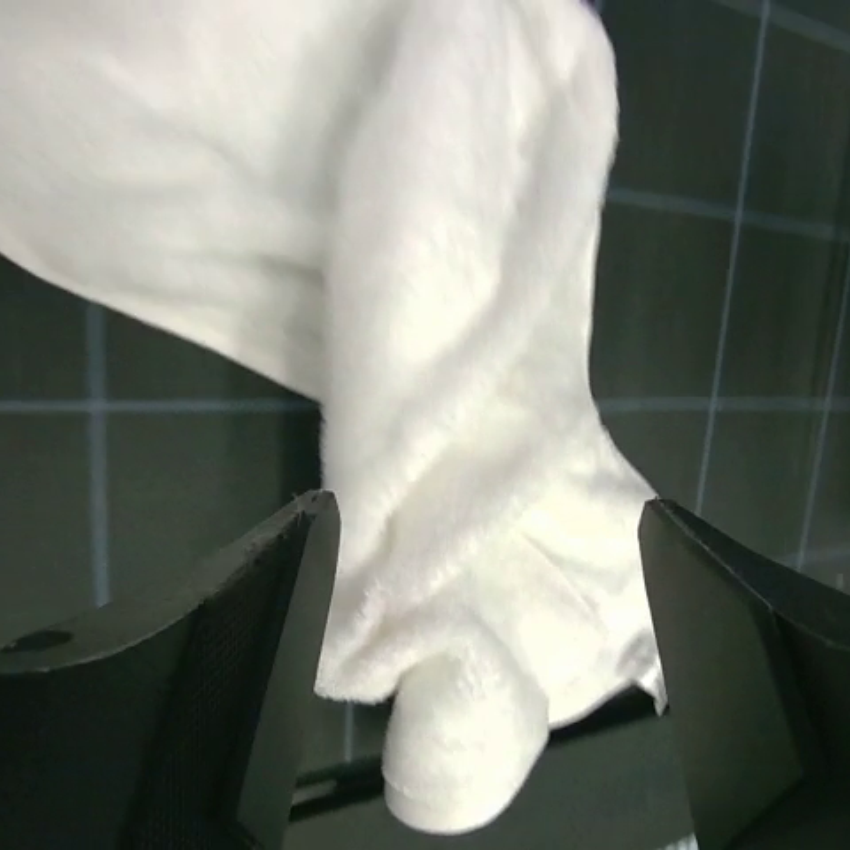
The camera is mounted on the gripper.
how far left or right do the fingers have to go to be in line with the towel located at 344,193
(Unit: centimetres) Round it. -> Looks like 5 centimetres to the left.
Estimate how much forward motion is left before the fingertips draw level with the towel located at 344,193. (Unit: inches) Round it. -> Approx. 6 inches.
